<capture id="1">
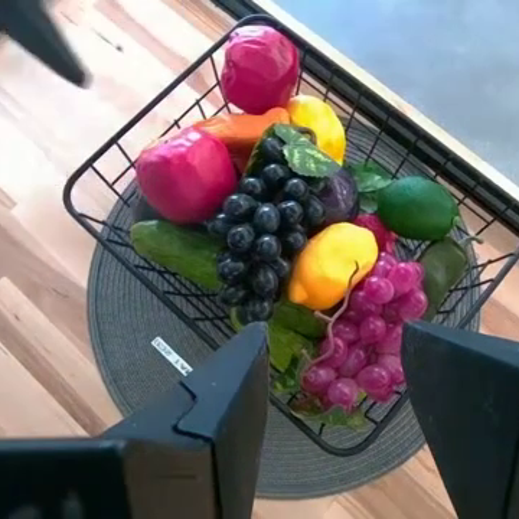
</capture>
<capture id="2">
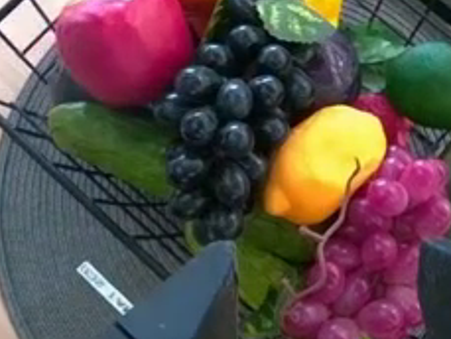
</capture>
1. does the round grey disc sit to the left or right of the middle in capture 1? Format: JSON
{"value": "left"}
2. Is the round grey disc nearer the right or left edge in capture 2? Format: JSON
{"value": "left"}
